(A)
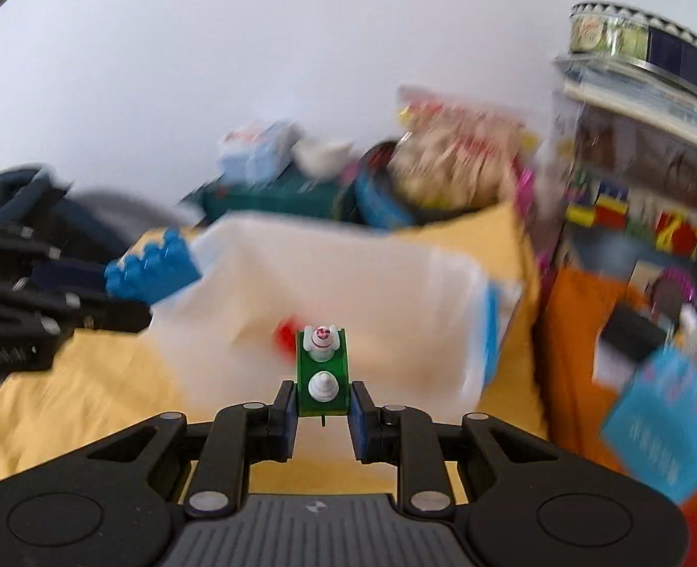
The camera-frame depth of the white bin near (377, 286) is 36 centimetres.
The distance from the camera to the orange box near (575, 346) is 33 centimetres.
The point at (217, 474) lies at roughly 6 centimetres from the camera.
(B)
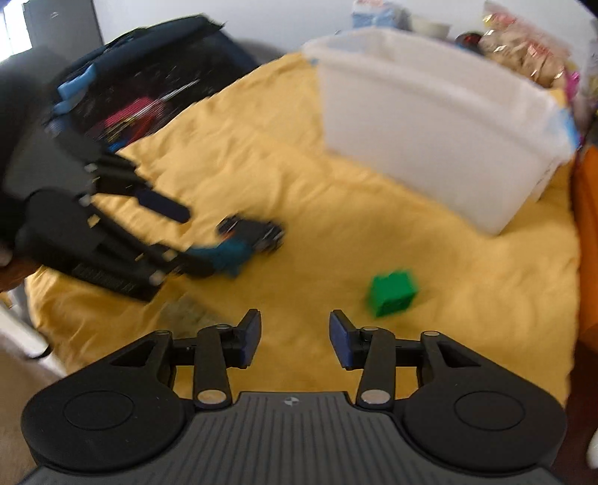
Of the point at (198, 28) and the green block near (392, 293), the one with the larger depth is the point at (198, 28).
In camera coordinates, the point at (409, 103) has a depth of 19 centimetres.
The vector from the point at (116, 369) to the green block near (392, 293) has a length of 16 centimetres.
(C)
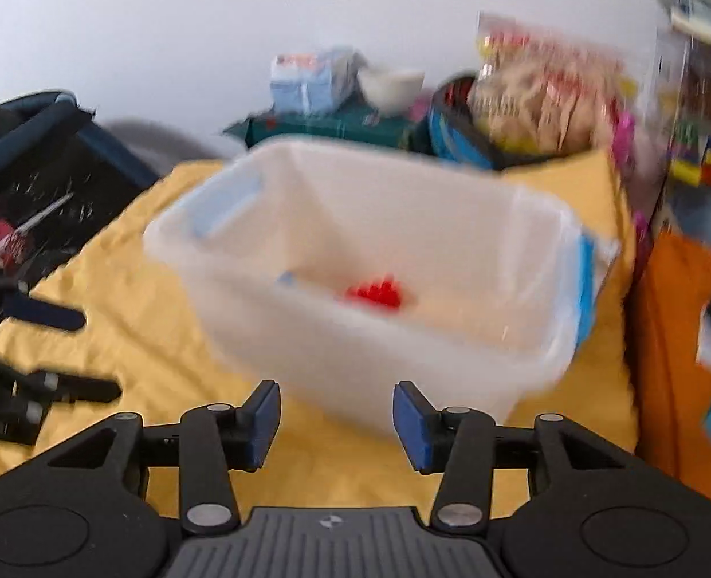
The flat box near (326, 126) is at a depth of 61 centimetres.
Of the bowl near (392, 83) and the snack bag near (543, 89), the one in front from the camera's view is the snack bag.
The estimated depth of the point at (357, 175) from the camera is 34 centimetres.
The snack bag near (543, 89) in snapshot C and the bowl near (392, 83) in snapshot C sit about 21 centimetres from each other.
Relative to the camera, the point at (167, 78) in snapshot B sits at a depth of 75 centimetres.
